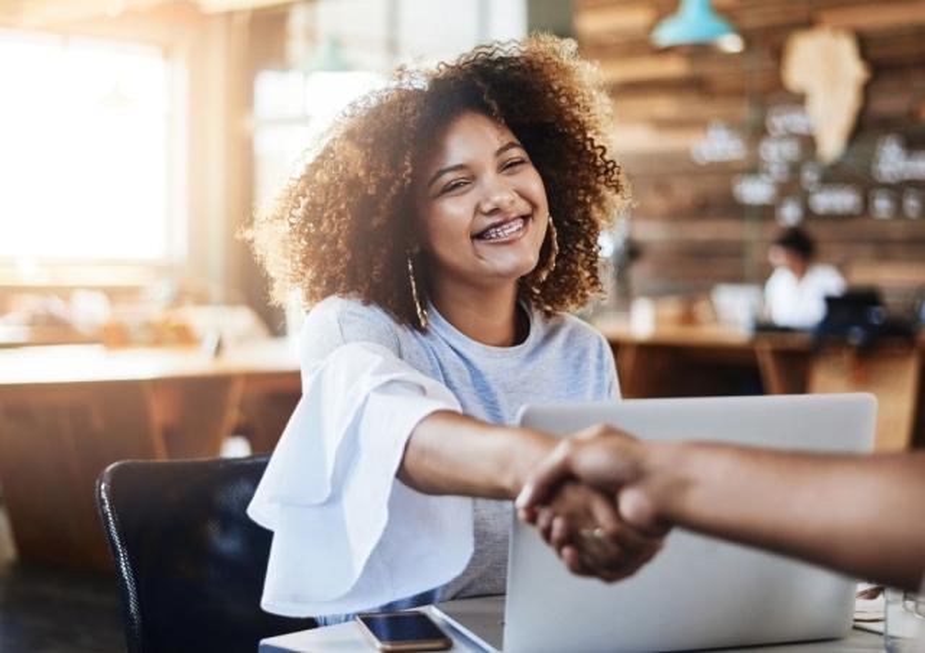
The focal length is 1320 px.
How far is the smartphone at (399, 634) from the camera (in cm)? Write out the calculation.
Edges: (356, 617), (452, 646)
True size across the view ≈ 10.1 cm
Size in the image = √((452 - 356)² + (646 - 617)²) = 100 px
Distance from the camera = focal length · true size / size in the image = 1320 · 10.1 / 100 = 133.3 cm
